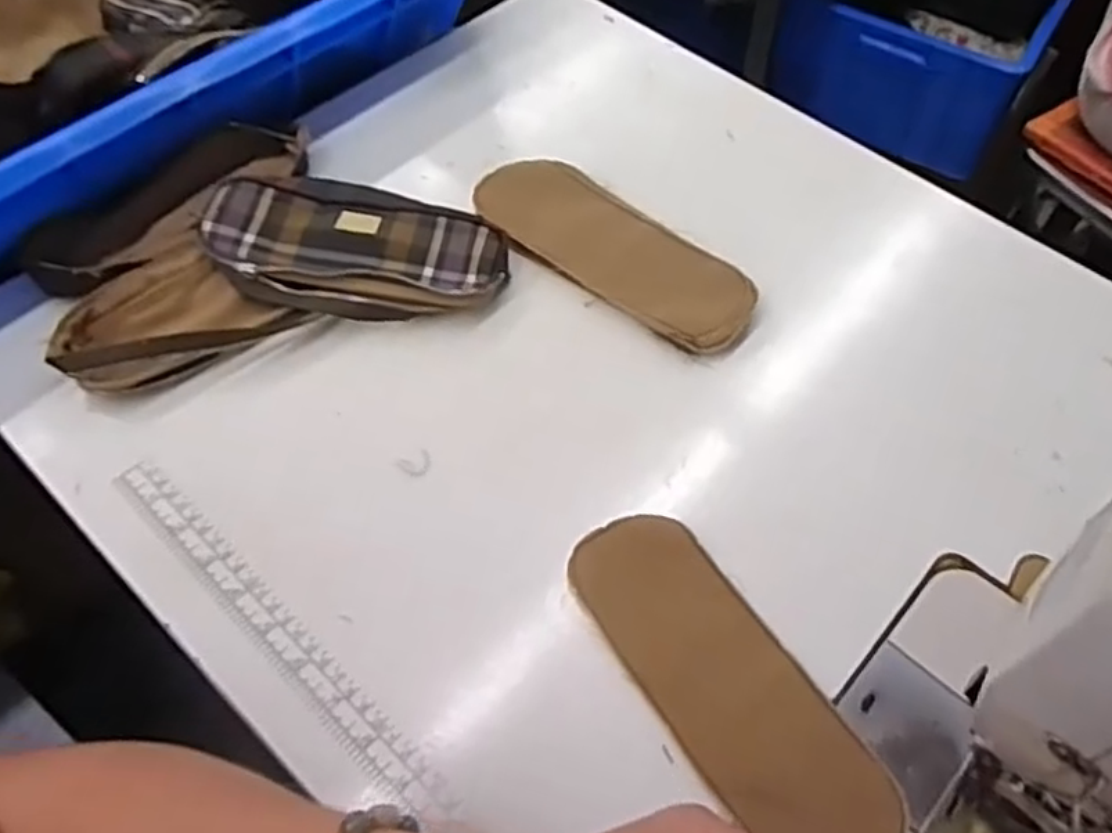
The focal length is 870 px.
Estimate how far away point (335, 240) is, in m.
0.52
